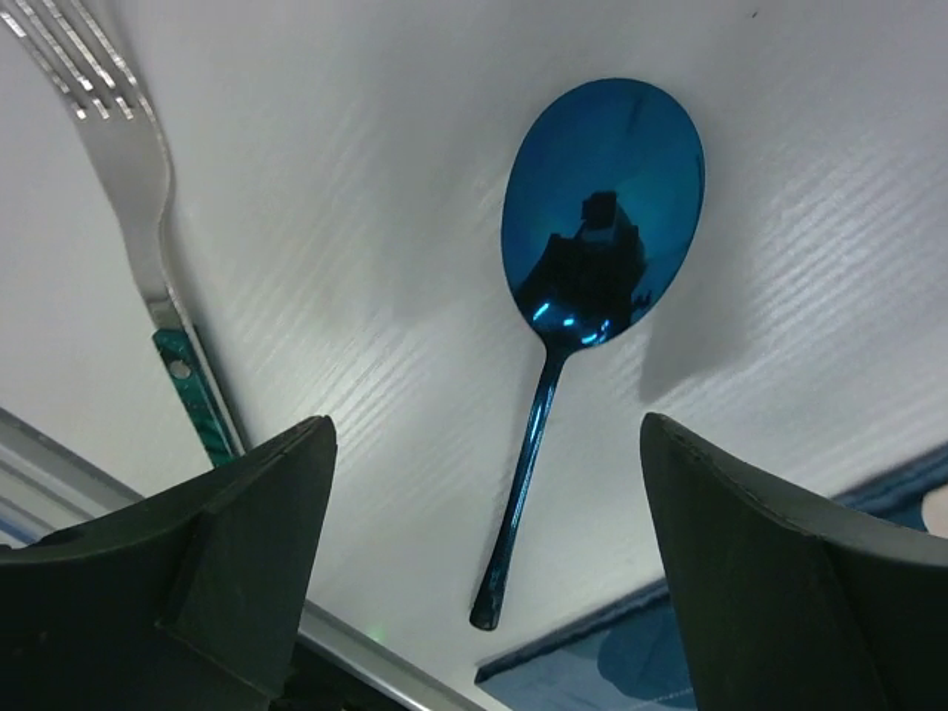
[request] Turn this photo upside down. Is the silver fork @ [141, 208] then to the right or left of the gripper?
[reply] right
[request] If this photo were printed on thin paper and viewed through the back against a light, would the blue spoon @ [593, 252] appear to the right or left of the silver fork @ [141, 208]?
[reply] left
